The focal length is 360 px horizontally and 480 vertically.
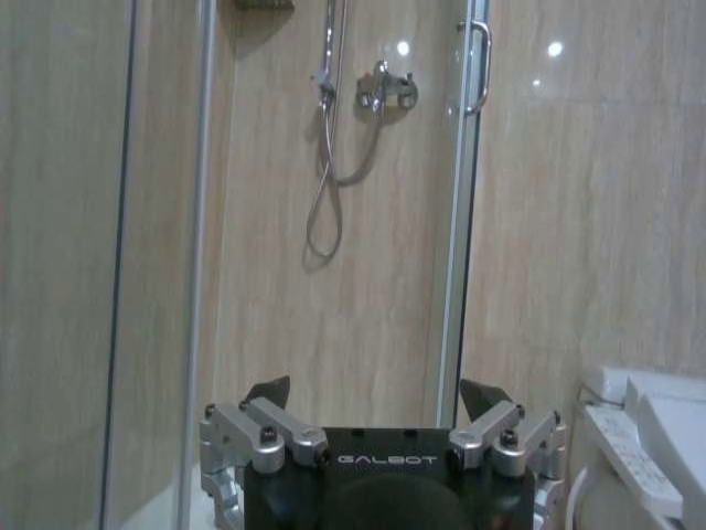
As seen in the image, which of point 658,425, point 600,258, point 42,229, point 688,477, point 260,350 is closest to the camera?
point 42,229

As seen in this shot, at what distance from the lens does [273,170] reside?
49.27 inches

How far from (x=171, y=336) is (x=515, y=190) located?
1084mm

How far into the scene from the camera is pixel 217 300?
1.27 meters

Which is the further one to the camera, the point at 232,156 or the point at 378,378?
the point at 232,156

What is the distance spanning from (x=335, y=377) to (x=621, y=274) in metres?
0.90

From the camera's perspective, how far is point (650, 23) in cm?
108.0

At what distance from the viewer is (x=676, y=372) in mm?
1025

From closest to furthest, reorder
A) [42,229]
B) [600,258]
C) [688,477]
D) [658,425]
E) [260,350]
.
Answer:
[42,229] < [688,477] < [658,425] < [600,258] < [260,350]

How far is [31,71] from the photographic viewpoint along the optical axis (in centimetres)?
55.7

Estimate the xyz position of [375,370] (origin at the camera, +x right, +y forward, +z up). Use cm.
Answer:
(5.3, 116.9, -25.0)

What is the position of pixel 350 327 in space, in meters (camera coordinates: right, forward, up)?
(-0.030, 1.188, -0.147)

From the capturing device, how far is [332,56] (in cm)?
122.9

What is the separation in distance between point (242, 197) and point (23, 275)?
0.73 metres

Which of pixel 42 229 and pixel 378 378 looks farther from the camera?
pixel 378 378

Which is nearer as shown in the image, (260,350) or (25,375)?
(25,375)

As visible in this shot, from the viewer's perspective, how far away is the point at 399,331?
116.1 cm

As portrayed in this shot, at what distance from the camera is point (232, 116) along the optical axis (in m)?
1.28

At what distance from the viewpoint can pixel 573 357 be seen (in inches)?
42.32

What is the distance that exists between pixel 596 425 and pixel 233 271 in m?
1.11

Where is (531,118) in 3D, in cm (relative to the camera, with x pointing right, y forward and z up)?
(53.8, 112.4, 35.0)

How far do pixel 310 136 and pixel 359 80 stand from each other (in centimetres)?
21.6

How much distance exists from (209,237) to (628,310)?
1.30 m
